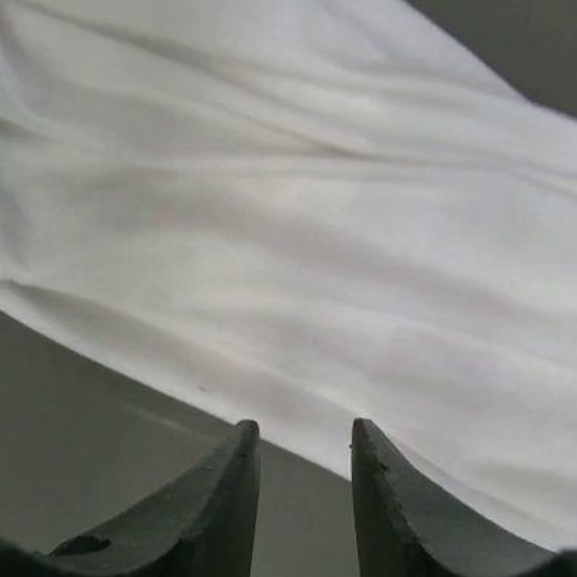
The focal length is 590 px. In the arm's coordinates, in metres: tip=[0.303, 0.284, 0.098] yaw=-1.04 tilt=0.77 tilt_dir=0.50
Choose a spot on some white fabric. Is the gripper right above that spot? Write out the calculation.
White fabric: pixel (275, 202)
Where the gripper would land: (302, 385)
Error right in the picture ≈ -0.009 m
Error up in the picture ≈ 0.066 m
Picture right, in the arm's axes = (cos(yaw), sin(yaw)) = (cos(-1.04), sin(-1.04)) = (0.506, -0.862)
Picture up, in the arm's axes = (-sin(yaw), cos(yaw)) = (0.862, 0.506)
Move = error right * picture right + error up * picture up = -0.009 * (0.506, -0.862) + 0.066 * (0.862, 0.506) = (0.052, 0.041) m
Target = tip + move = (0.303, 0.284) + (0.052, 0.041) = (0.355, 0.325) m
Distance to move = sqrt(0.052^2 + 0.041^2) = 0.066 m
Lined up (within 0.02 m)? 0.066 >= 0.02, so no
